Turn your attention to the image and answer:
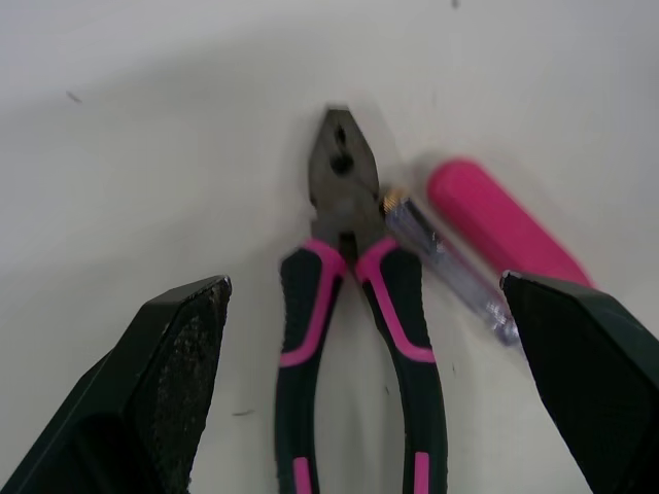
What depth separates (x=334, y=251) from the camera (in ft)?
0.457

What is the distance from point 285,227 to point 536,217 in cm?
9.9

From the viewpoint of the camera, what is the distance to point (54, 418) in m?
0.056

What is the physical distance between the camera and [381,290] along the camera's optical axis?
5.13 inches

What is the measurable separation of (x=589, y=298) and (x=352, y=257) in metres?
0.083

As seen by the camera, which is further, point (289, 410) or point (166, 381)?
point (289, 410)

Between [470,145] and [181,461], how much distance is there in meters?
0.153

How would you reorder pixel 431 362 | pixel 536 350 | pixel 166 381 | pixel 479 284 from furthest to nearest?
pixel 479 284
pixel 431 362
pixel 536 350
pixel 166 381

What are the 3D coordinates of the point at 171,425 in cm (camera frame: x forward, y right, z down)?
(6.6, -2.7, 2.9)

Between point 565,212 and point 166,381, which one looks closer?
point 166,381

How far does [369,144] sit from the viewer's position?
0.169 meters

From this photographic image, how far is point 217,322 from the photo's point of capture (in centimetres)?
9.2

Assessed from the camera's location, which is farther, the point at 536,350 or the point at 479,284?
the point at 479,284

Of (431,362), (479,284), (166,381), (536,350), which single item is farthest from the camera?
(479,284)

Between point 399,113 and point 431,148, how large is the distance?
2.1 centimetres

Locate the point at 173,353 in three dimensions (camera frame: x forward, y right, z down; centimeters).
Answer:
(6.7, -2.7, 1.7)

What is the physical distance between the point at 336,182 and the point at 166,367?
0.322 ft

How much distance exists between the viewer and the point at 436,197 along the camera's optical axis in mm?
153

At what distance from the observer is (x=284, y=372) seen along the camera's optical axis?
127 mm

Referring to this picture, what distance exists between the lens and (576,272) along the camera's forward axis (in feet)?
0.453

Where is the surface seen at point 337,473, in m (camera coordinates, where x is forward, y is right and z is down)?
(0.132, 0.001, 0.074)

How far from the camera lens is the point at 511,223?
0.144 m

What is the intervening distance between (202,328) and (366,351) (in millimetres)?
76
